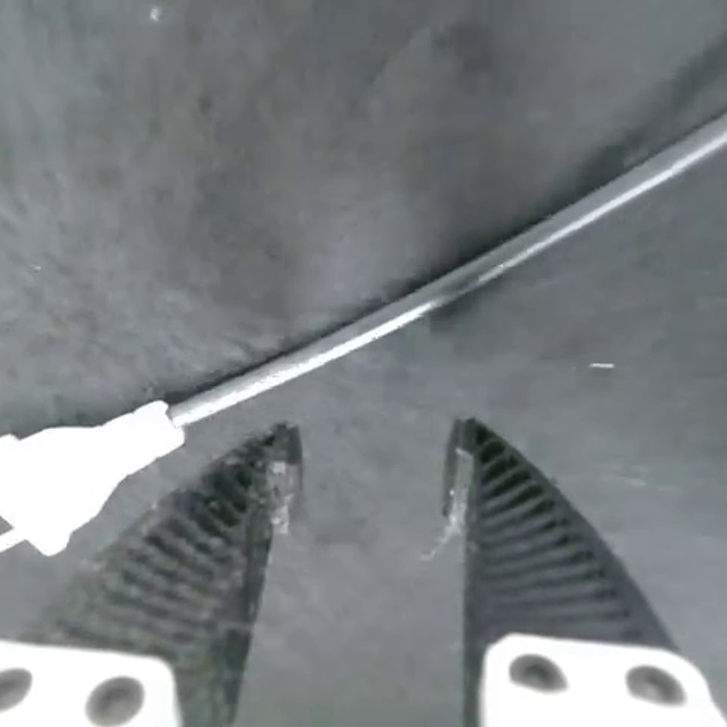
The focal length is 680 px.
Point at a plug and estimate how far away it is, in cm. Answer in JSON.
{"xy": [61, 482], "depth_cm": 15.7}
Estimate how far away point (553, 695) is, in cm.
7.3
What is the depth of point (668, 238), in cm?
14.0
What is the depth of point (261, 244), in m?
0.14
